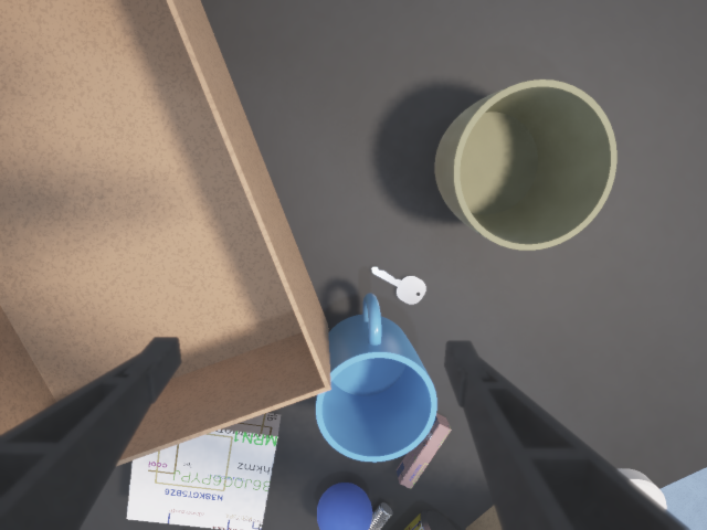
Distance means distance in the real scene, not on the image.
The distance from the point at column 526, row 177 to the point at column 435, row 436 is 10.2 inches.
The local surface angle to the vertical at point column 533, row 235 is 2°.
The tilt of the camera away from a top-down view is 14°.
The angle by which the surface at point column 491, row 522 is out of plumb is 0°.
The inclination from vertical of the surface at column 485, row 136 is 90°.
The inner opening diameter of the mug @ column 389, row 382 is 3.4 inches.
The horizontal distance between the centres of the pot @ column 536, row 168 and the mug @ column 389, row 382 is 8.3 inches.
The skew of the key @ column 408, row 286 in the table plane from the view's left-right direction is 31°.
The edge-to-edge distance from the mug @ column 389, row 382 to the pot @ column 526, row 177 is 3.6 inches.
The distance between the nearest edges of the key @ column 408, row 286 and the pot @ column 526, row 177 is 2.7 inches.
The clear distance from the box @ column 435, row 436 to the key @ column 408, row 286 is 4.7 inches.
